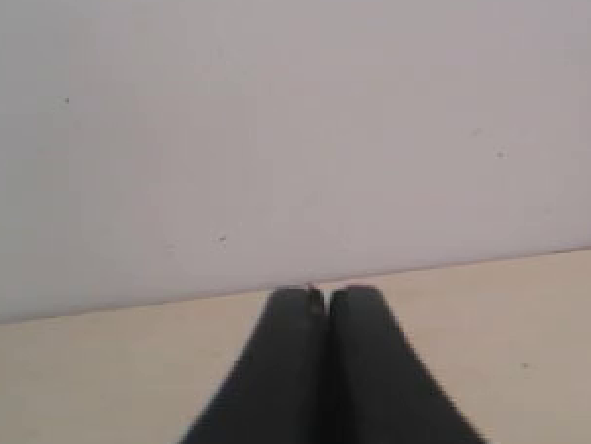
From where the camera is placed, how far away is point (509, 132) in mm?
707

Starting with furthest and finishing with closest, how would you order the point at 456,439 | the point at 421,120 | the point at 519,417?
the point at 421,120 → the point at 519,417 → the point at 456,439

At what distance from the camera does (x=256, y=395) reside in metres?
0.09

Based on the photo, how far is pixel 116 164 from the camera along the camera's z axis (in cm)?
70.8

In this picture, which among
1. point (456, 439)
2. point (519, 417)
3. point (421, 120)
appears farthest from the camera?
point (421, 120)

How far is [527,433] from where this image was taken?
1.813 feet

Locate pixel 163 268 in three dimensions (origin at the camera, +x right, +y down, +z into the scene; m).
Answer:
(-0.100, 0.034, 0.752)

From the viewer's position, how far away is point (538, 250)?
75.5 centimetres

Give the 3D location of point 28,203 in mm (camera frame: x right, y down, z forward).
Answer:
(-196, -14, 721)

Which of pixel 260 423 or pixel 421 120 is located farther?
pixel 421 120

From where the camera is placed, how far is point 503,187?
0.73m

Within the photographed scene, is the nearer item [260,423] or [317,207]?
[260,423]

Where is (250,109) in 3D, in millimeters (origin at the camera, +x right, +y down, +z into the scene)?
(-33, -81, 691)

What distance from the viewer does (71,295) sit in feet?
2.49

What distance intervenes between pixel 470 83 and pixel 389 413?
24.44 inches

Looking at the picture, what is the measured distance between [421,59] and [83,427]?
0.33 metres

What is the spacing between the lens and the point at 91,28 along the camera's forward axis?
65.7 cm

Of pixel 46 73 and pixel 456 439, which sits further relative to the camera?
pixel 46 73

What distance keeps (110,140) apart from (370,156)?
18.9 cm

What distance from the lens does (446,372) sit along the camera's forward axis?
619mm

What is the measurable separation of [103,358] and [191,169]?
0.470 feet

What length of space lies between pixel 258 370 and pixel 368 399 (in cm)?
1.2

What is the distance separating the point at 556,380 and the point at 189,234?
11.37 inches
